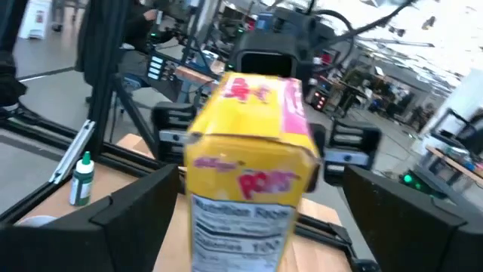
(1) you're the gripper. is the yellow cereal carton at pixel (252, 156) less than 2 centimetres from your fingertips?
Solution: no
